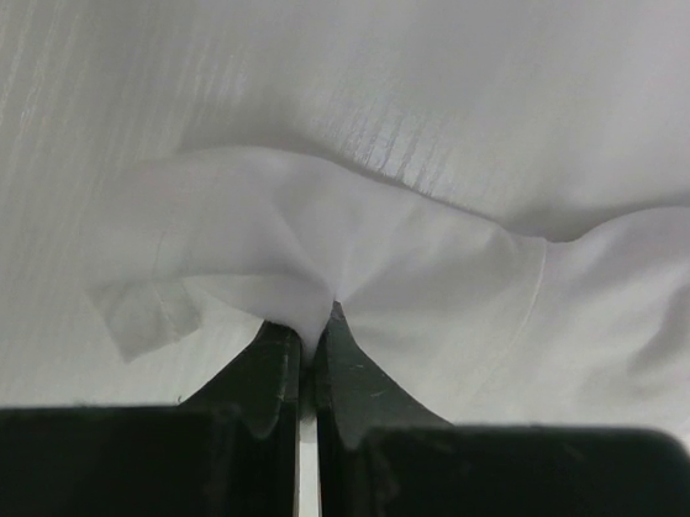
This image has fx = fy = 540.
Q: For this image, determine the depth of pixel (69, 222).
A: Around 135 mm.
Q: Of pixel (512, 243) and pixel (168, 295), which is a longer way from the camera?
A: Pixel (512, 243).
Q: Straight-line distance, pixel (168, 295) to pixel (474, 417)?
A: Around 113 mm.
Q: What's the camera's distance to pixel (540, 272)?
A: Around 173 mm.
